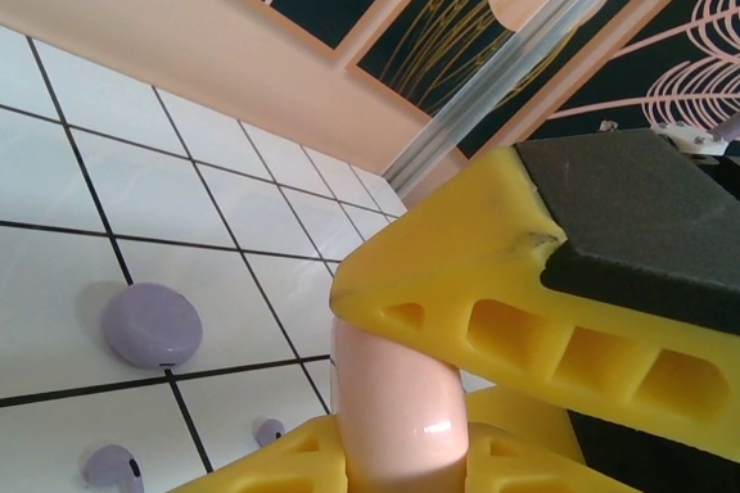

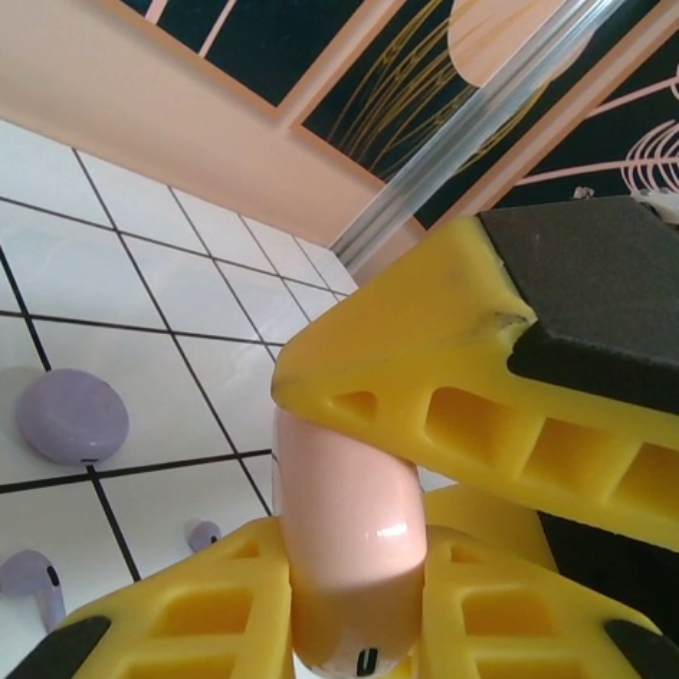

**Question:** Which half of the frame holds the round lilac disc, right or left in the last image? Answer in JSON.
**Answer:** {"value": "left"}

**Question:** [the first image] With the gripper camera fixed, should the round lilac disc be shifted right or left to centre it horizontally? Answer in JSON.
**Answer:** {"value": "right"}

